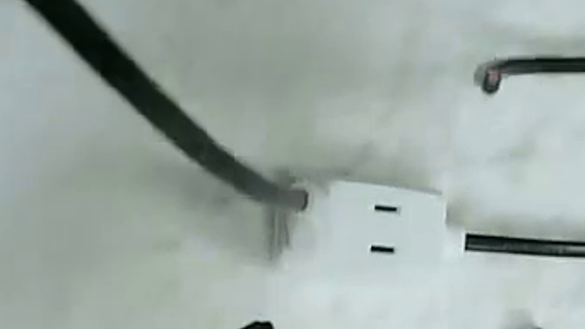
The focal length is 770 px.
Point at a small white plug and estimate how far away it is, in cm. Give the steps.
Location: (356, 225)
Endpoints: (272, 224), (445, 224)
Apparent size = 445 − 272 = 173 px
Real size ≈ 5.3 cm
Depth = focal length × real size / apparent size = 770 × 5.3 / 173 = 23.6 cm
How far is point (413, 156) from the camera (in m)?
0.244
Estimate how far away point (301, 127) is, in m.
0.242
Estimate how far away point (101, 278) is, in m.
0.231
